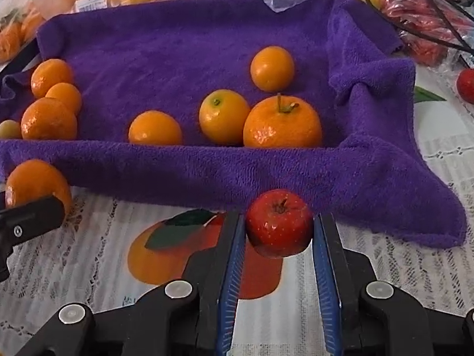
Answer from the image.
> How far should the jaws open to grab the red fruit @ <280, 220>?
It's about 2.2 centimeters across.
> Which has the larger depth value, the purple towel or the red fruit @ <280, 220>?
The purple towel, by depth.
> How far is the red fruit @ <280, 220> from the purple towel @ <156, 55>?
Somewhere around 25.1 centimeters.
